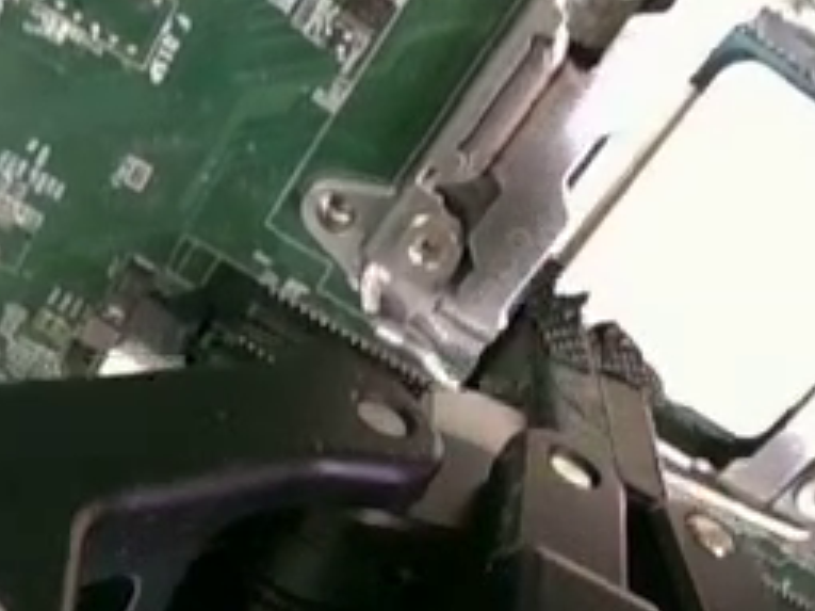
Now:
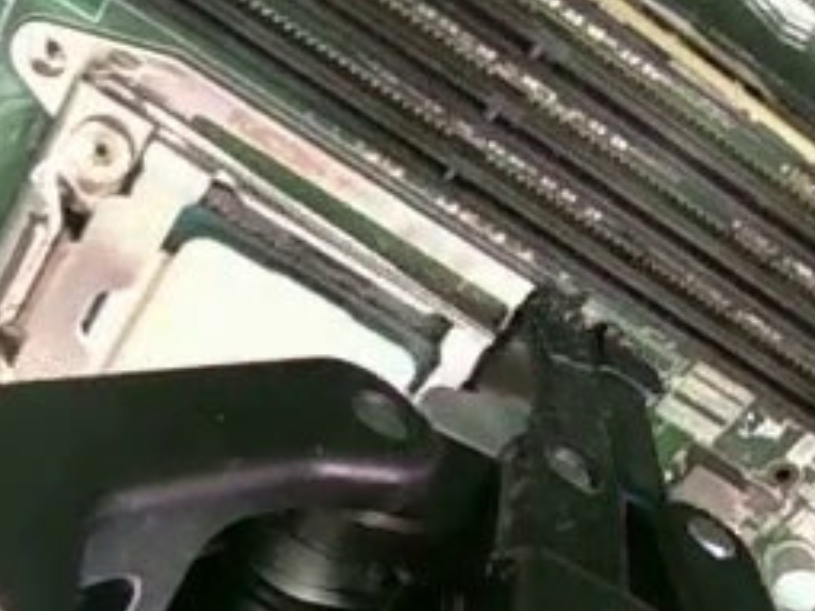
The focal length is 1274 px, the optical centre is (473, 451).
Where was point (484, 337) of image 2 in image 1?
out of view
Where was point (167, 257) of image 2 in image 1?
[695, 90]
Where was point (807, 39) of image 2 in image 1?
out of view
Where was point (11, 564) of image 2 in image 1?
on the gripper
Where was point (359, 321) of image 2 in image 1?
out of view
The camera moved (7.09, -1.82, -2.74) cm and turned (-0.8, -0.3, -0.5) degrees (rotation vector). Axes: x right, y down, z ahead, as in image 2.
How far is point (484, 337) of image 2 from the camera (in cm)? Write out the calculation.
Same point in image 1: out of view, so can't triangulate
Depth by eye ≈ 18.5 cm
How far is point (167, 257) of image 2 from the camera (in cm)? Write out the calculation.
Same point in image 1: (695, 90)
Lens distortion: small
Corrected for the turn = (695, 90) rotated by (0.8, 0.3, 0.5) degrees = (706, 72)
Disparity in x = 706 - 167 = 539 px
Pixels from centre = 706 - 473 = 233 px
Depth = (focal length * move right - pixels from centre * move ahead) / disparity = (1274 * 7.09 - 233 * (-2.74)) / 539 = (9032.66 - (-638.42)) / 539 = 9671.08 / 539 = 17.9 cm
